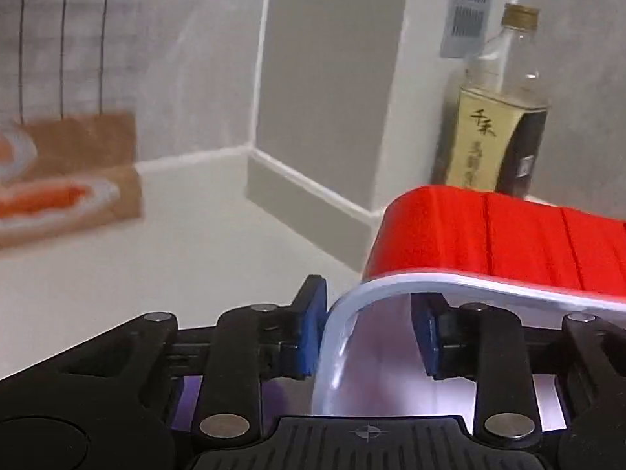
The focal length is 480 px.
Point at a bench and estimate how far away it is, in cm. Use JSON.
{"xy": [118, 258], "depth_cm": 39.9}
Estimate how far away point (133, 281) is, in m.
0.375
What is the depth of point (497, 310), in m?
0.101
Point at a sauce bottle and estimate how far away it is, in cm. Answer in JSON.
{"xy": [500, 123], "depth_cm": 41.5}
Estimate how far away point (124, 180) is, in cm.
44.1
